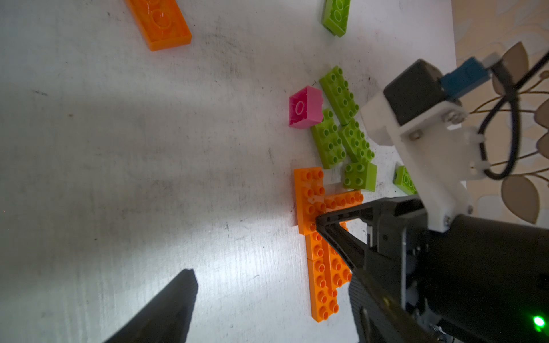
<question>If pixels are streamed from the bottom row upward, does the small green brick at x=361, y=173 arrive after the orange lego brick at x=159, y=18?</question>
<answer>no</answer>
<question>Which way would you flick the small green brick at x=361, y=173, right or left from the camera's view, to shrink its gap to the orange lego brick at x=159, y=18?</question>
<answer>left</answer>
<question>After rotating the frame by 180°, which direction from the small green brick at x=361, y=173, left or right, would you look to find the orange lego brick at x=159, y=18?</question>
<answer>right</answer>
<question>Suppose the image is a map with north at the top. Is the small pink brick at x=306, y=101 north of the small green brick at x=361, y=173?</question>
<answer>yes</answer>
